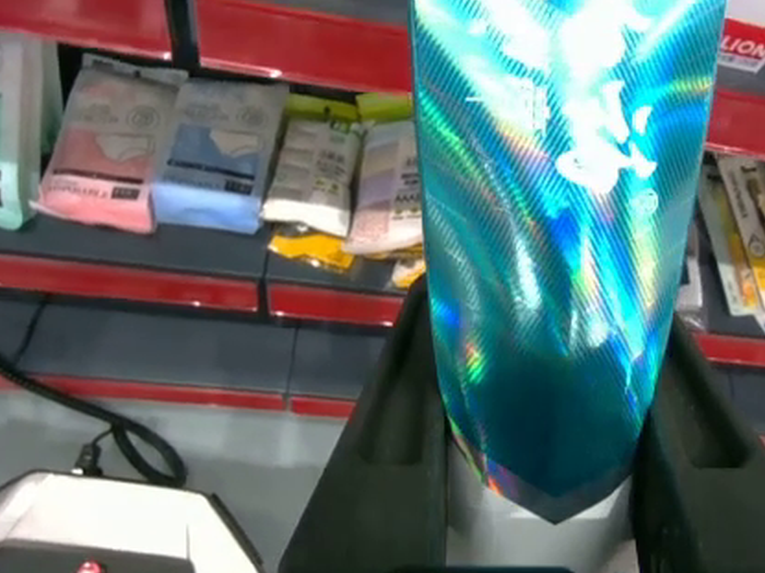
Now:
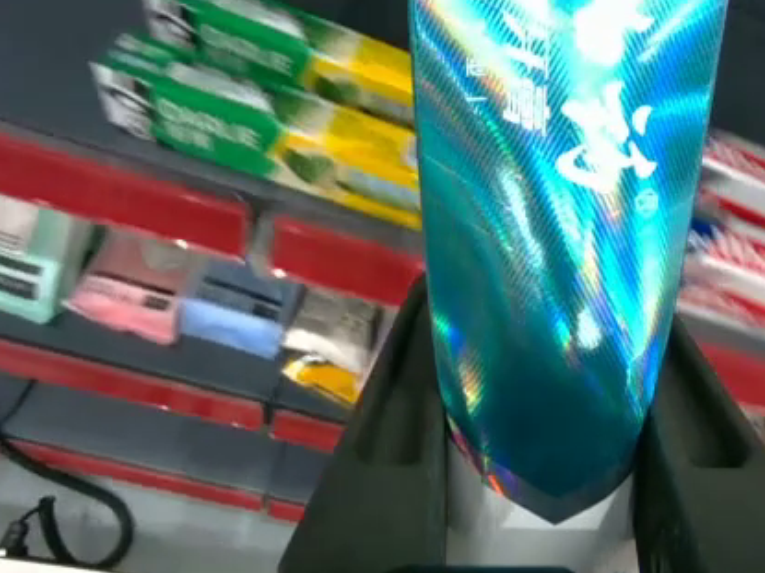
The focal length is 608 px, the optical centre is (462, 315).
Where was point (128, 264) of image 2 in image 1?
[88, 157]
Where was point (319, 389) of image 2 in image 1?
[308, 259]
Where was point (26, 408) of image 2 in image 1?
[33, 341]
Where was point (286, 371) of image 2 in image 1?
[271, 246]
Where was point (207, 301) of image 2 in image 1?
[176, 183]
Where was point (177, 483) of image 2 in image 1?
[197, 394]
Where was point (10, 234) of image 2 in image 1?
out of view
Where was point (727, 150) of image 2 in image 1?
out of view
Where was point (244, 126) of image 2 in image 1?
out of view
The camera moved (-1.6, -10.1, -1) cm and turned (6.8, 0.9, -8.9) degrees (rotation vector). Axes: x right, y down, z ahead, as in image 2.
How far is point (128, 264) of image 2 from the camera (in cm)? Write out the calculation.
Same point in image 1: (88, 157)
Lens distortion: small
Without the rotation = (88, 157) rotated by (-6.8, -0.9, 8.9) degrees = (109, 176)
Parallax in y = 176 - 264 = -88 px
Pixels from centre = 176 - 315 = -139 px
Depth = (focal length · move down - pixels from centre · move ahead) / parallax = (608 · (-10.1) - (-139) · (-1)) / (-88) = (-6140.8 - 139) / (-88) = -6279.8 / (-88) = 71.4 cm
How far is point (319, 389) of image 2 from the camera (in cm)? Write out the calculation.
Same point in image 1: (308, 259)
Lens distortion: small
Without the rotation = (308, 259) rotated by (-6.8, -0.9, 8.9) degrees = (304, 307)
Parallax in y = 307 - 389 = -82 px
Pixels from centre = 307 - 315 = -8 px
Depth = (focal length · move down - pixels from centre · move ahead) / parallax = (608 · (-10.1) - (-8) · (-1)) / (-82) = (-6140.8 - 8) / (-82) = -6148.8 / (-82) = 75.0 cm
